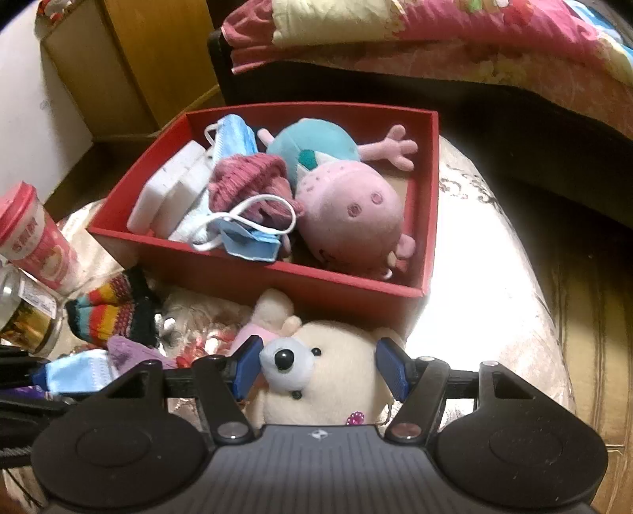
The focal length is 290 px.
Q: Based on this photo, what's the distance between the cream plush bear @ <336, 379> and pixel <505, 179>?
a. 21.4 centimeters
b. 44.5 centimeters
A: b
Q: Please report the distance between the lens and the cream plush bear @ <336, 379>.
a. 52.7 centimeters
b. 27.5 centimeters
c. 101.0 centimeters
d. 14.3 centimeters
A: d
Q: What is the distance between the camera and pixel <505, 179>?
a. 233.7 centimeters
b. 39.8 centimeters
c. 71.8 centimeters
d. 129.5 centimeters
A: b
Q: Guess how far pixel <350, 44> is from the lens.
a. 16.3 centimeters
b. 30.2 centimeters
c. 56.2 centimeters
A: b
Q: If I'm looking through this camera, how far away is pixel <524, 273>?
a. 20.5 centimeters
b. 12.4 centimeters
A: a
